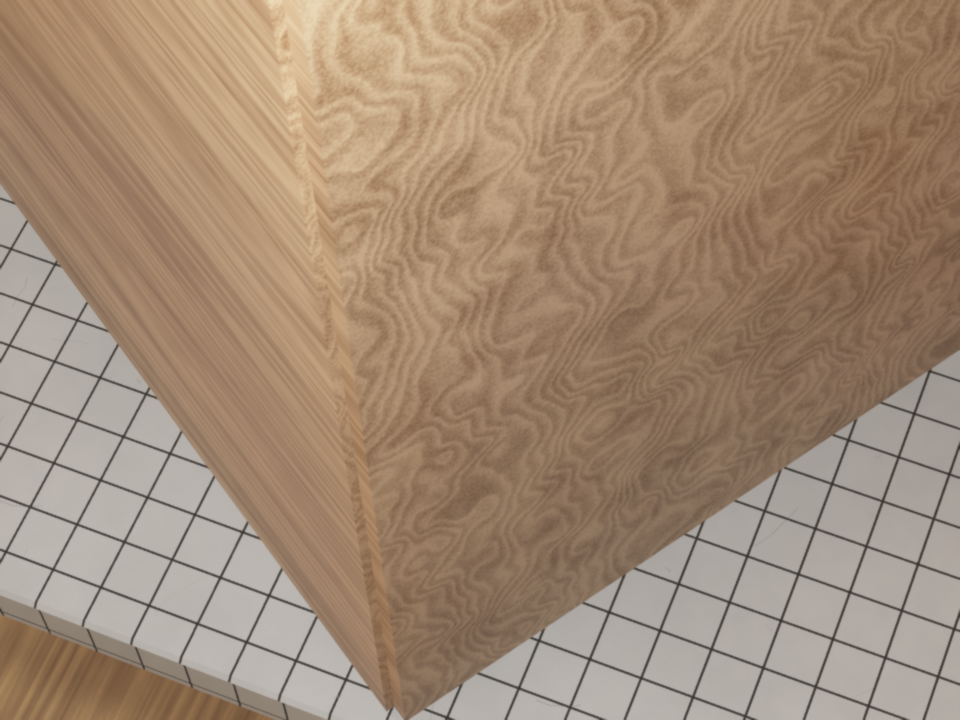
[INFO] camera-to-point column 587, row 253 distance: 27.9 inches
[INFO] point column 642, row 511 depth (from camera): 35.4 inches
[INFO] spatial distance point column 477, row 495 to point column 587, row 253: 4.6 inches
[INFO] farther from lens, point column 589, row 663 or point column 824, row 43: Point column 589, row 663
